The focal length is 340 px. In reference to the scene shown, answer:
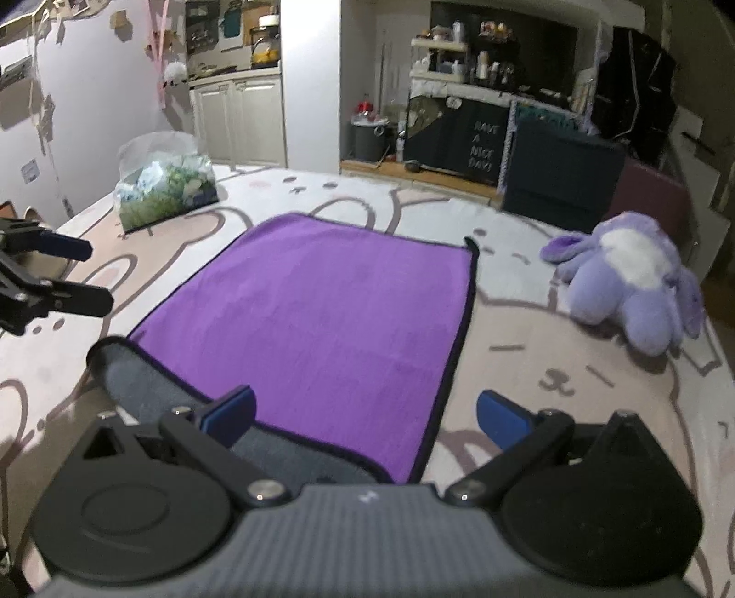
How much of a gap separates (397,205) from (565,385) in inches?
13.74

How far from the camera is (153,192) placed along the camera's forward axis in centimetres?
42.6

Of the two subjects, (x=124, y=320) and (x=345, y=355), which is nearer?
(x=345, y=355)

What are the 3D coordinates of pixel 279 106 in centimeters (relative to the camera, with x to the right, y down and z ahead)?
(-60.0, -140.9, 198.5)

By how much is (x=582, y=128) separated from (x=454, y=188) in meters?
0.857

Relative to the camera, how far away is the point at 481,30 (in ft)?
4.397

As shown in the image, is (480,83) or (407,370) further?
(480,83)

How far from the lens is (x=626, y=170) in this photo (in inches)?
46.36

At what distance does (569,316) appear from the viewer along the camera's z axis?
1.067 ft

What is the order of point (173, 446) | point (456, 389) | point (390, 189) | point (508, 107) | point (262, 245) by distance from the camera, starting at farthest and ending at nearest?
1. point (508, 107)
2. point (390, 189)
3. point (262, 245)
4. point (456, 389)
5. point (173, 446)

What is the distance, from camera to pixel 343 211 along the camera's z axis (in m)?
0.477

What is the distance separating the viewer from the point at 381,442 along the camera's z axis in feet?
0.733

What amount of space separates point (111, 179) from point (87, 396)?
3.114 ft

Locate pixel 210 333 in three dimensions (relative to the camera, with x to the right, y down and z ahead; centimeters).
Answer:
(-14.4, 1.9, 28.9)

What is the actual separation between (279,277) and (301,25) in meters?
2.106

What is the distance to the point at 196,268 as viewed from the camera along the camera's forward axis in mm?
373

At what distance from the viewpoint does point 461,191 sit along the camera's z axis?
187.2 cm

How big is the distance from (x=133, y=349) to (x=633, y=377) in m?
0.470

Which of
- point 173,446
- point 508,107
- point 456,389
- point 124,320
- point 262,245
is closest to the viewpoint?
point 173,446

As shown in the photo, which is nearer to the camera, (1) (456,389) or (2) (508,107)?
(1) (456,389)

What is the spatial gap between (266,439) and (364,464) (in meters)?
0.068

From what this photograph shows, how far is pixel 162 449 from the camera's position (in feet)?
0.253

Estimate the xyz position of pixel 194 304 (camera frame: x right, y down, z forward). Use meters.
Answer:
(-0.176, -0.008, 0.316)
